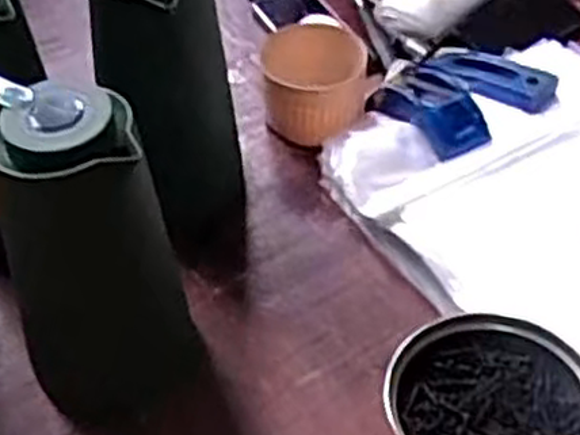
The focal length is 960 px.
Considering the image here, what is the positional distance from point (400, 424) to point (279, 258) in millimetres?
220

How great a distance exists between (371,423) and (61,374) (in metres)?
0.25

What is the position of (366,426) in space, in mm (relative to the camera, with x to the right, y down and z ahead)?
(59, 162, 752)

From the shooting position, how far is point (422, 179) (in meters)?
0.89

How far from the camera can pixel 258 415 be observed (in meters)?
0.76

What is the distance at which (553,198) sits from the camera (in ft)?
2.88

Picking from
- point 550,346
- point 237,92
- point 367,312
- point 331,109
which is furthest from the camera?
point 237,92

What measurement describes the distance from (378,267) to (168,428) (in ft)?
0.77

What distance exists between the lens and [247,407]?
769 millimetres

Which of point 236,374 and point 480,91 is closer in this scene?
point 236,374

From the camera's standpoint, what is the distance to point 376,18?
43.61 inches

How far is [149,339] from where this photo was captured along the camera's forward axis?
0.79 m

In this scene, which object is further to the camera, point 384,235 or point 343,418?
point 384,235

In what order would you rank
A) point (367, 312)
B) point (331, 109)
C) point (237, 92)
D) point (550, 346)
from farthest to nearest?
point (237, 92), point (331, 109), point (367, 312), point (550, 346)

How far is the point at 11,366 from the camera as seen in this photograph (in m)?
0.80

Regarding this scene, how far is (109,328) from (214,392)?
10.0 centimetres

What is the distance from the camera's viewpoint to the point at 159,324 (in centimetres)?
79.8

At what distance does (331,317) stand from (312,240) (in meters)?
0.09

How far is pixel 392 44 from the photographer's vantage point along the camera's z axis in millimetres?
1083

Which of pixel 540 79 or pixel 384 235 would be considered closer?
pixel 384 235

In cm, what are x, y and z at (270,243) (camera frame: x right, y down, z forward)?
(-1.8, 2.4, 89.1)

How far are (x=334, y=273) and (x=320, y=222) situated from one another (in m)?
0.06

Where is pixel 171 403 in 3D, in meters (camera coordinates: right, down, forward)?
(-0.095, 0.148, 0.773)
